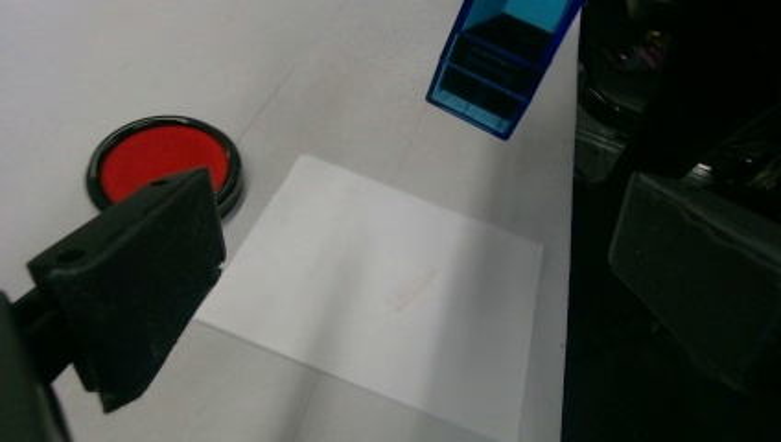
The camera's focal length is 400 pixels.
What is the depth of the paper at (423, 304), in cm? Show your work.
Real span ≈ 14.7 cm
Edges: (248, 235), (527, 346)
Span in pixels = √((527 - 248)² + (346 - 235)²) = 300 px
Depth = focal length × real span / span in pixels = 400 × 14.7 / 300 = 19.6 cm
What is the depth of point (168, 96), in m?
0.234
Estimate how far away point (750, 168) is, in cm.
76.5
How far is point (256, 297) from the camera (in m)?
0.181
